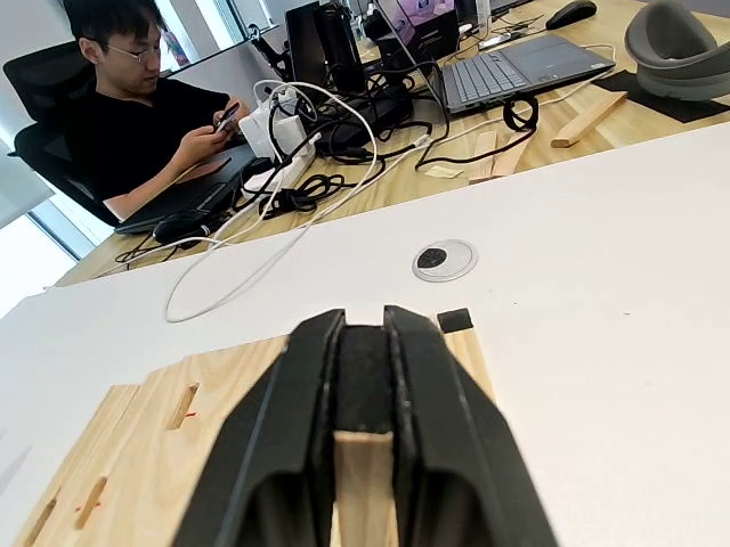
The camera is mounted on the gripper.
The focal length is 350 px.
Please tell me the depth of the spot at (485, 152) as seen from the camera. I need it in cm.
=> approx. 43.7 cm
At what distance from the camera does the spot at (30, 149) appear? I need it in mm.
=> approx. 894 mm
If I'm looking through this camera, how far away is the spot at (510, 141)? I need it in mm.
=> approx. 435 mm
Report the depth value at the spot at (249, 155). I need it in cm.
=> approx. 76.6 cm
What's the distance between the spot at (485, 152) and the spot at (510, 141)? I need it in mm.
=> approx. 33 mm
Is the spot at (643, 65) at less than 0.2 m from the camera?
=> no
